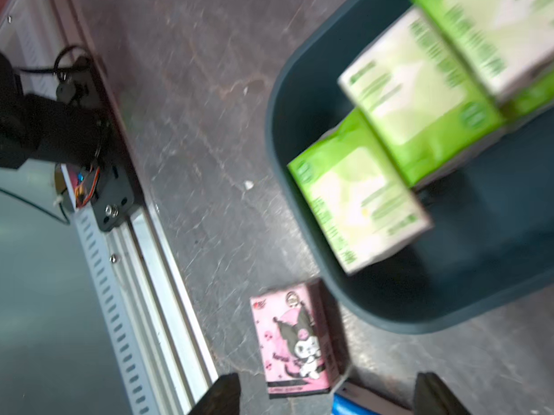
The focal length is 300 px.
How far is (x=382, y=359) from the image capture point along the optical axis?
8.20 inches

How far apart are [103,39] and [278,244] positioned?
33.2 cm

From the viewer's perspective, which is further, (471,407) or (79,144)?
(79,144)

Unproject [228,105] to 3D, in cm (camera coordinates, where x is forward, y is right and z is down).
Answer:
(29.8, -4.2, -8.8)

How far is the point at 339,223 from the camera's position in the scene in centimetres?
16.8

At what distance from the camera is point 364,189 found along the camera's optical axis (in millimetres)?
159

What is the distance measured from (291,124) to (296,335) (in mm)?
139

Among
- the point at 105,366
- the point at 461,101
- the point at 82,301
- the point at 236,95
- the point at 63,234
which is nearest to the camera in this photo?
the point at 461,101

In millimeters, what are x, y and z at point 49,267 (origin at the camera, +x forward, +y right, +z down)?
(447, -294, 76)

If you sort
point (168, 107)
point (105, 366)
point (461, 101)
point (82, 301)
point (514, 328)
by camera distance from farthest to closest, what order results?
1. point (82, 301)
2. point (105, 366)
3. point (168, 107)
4. point (514, 328)
5. point (461, 101)

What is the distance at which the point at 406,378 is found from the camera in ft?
0.65

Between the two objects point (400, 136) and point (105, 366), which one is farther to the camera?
point (105, 366)

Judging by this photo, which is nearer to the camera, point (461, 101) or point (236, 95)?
point (461, 101)

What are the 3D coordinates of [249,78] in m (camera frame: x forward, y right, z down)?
(0.286, -0.022, -0.109)

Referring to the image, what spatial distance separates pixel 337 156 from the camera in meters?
0.17

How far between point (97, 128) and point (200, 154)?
5.57 inches

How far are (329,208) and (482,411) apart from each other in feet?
0.52

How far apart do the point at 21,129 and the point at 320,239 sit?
0.29m

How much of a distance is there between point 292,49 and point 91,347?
386 millimetres

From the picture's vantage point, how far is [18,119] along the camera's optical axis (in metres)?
0.30

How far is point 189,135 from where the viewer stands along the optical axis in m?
0.32

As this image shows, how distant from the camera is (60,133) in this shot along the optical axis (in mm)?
342

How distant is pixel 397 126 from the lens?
0.15m
